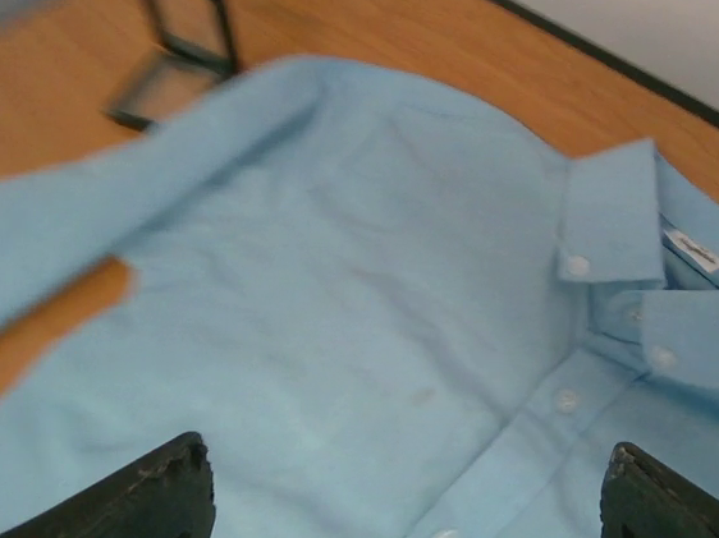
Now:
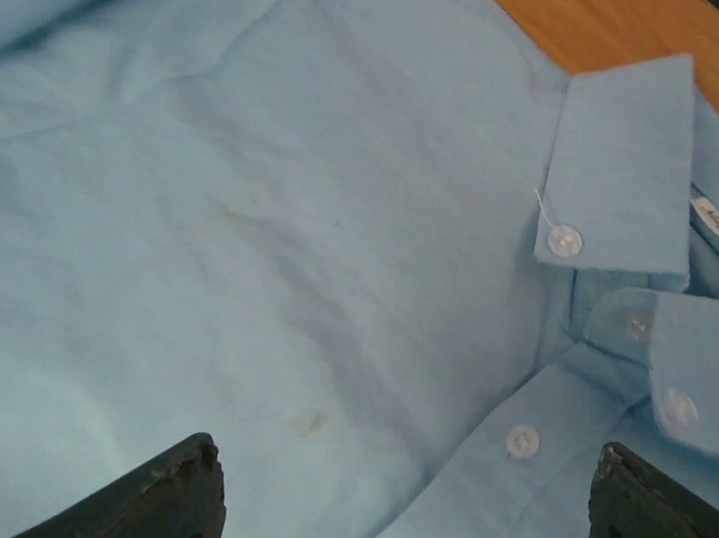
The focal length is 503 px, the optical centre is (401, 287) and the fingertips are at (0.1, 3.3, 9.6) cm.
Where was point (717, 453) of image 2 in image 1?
[690, 383]
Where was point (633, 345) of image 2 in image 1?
[634, 329]
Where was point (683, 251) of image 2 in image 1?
[659, 263]
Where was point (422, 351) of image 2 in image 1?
[491, 346]
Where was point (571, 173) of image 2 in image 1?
[577, 222]
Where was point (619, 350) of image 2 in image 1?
[628, 337]
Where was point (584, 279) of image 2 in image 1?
[595, 290]
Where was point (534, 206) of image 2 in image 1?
[554, 246]
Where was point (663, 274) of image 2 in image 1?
[647, 279]
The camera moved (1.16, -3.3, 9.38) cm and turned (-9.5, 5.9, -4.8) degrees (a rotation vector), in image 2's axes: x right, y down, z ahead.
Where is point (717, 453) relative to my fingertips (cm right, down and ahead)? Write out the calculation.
In image 1: (690, 383)
Lens distortion: small
Without the rotation = (690, 383) rotated by (9.5, -5.9, 4.8) degrees = (615, 316)
Disparity in y = 316 - 453 = -137 px
Pixels from centre = 316 - 287 = 29 px
Depth = (focal length * move down - pixels from centre * move ahead) / disparity = (503 * (-3.3) - 29 * 9.38) / (-137) = (-1659.9 - 272.02) / (-137) = -1931.92 / (-137) = 14.1 cm
Right of the camera = (x - centre x) * depth / focal length = (717 - 401) * 14.1 / 503 = 8.9 cm
Down from the camera = (y - centre y) * depth / focal length = (453 - 287) * 14.1 / 503 = 4.7 cm
Offset = (right, down, depth) - fingertips = (8.9, 4.7, 14.1) - (0.1, 3.3, 9.6) = (8.8, 1.4, 4.5) cm
If I closed now, would that point be between the fingertips? no
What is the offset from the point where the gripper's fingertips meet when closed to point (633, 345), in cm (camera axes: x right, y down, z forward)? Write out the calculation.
In image 1: (634, 329)
Lens distortion: small
Without the rotation = (634, 329) rotated by (9.5, -5.9, 4.8) degrees = (572, 262)
Disparity in y = 262 - 345 = -83 px
Pixels from centre = 262 - 287 = -25 px
Depth = (focal length * move down - pixels from centre * move ahead) / disparity = (503 * (-3.3) - (-25) * 9.38) / (-83) = (-1659.9 - (-234.5)) / (-83) = -1425.4 / (-83) = 17.2 cm
Right of the camera = (x - centre x) * depth / focal length = (633 - 401) * 17.2 / 503 = 7.9 cm
Down from the camera = (y - centre y) * depth / focal length = (345 - 287) * 17.2 / 503 = 2.0 cm
Offset = (right, down, depth) - fingertips = (7.9, 2.0, 17.2) - (0.1, 3.3, 9.6) = (7.8, -1.3, 7.6) cm
If I closed now, would that point be between the fingertips? no
